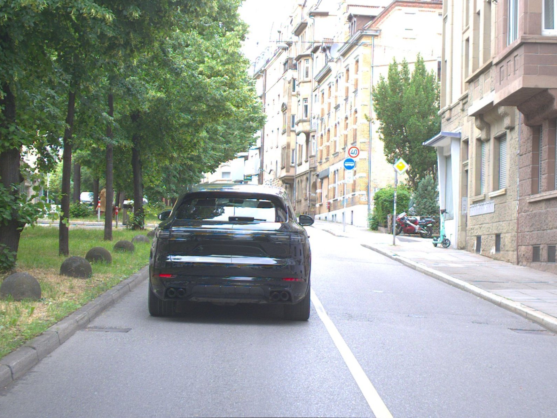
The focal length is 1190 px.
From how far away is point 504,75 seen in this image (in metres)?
30.1

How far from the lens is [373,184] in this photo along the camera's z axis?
7260 cm

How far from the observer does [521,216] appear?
2980 cm

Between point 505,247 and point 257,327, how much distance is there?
1889 centimetres

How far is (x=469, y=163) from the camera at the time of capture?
3759cm

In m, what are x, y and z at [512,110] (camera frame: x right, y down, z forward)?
(5.87, -2.46, 30.00)

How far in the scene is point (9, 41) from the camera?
1704 cm

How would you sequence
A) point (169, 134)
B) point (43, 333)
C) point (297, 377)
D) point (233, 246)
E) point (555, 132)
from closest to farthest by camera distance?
point (297, 377), point (43, 333), point (233, 246), point (555, 132), point (169, 134)

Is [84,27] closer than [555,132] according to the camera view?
Yes

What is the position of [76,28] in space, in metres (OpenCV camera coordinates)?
(-3.09, -2.74, 18.16)

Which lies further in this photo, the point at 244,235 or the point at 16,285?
the point at 16,285

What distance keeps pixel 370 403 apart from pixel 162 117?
98.7 ft

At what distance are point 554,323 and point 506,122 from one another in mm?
16822

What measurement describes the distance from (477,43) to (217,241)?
990 inches

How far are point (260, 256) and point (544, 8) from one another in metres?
13.9

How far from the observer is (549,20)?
25.0 metres

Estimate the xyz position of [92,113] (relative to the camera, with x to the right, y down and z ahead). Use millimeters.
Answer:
(-3926, -2006, 25138)

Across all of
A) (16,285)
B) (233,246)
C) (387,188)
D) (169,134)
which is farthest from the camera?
(387,188)

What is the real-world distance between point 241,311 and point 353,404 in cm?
512

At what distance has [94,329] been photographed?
43.7 ft

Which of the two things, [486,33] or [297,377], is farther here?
[486,33]

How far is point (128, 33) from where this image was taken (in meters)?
17.0

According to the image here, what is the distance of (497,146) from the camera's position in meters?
33.1
